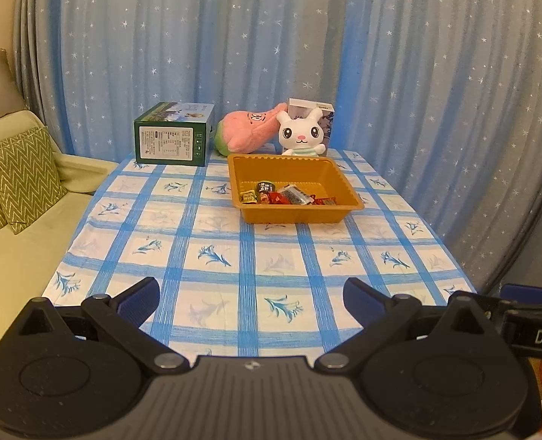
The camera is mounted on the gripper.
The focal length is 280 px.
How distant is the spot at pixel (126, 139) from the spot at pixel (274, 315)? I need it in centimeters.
115.1
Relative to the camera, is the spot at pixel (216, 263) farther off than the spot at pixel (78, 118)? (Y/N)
N.
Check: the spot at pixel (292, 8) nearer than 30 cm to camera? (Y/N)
N.
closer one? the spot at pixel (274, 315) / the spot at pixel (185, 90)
spot at pixel (274, 315)
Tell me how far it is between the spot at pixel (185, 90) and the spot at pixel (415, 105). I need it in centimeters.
87.9
